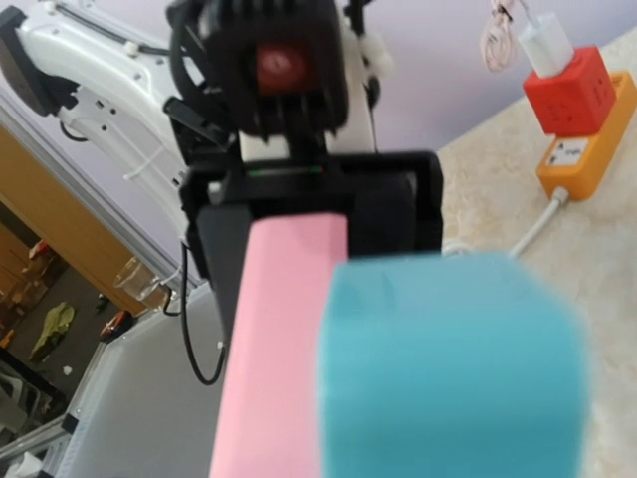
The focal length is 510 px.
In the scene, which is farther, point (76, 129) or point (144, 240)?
point (144, 240)

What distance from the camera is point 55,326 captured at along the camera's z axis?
4.599m

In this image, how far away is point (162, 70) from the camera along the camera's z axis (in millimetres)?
317

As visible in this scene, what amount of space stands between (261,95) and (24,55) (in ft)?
1.081

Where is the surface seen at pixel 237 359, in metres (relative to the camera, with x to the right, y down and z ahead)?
(-0.019, 0.030, 0.124)

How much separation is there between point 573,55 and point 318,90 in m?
0.384

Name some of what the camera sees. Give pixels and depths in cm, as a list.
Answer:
- orange strip [587,149]: 41.4 cm
- red cube [567,84]: 40.1 cm

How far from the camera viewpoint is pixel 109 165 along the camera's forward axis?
2.527 ft

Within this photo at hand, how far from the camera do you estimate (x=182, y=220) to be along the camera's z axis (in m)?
0.498

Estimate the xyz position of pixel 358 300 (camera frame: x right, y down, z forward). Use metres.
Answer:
(0.006, 0.008, 0.069)

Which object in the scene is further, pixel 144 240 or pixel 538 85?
pixel 144 240

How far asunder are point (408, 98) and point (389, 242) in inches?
21.56

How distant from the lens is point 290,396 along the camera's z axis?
0.376ft

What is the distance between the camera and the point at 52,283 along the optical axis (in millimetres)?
5988

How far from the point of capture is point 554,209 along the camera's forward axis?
42.4cm

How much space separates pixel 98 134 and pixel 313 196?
347mm

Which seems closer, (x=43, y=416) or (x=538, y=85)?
(x=538, y=85)

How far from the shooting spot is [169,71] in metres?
0.317
